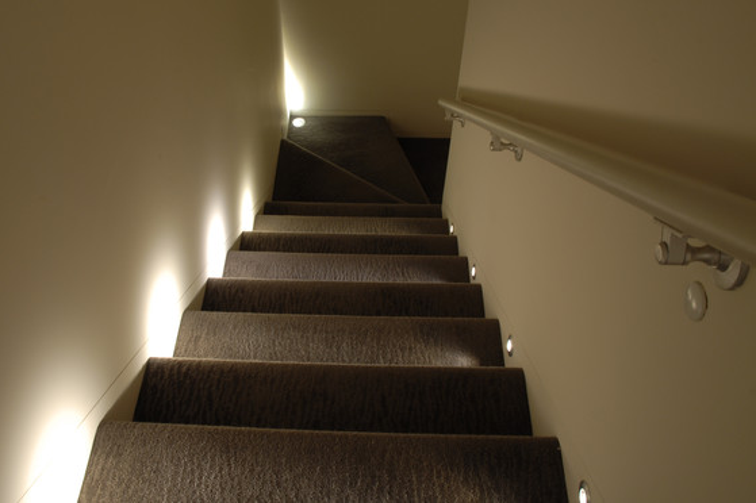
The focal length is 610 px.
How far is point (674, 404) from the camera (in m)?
0.560
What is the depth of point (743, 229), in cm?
41.0
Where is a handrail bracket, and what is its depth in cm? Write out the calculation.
Pixel: (703, 254)
Opposite edges: (660, 240), (745, 279)
Size in the image = √((745 − 660)² + (279 − 240)²) = 94 px
Physical size ≈ 7.5 cm
Depth = focal length × physical size ÷ size in the image = 610 × 7.5 ÷ 94 = 48.7 cm
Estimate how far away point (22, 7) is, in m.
0.636
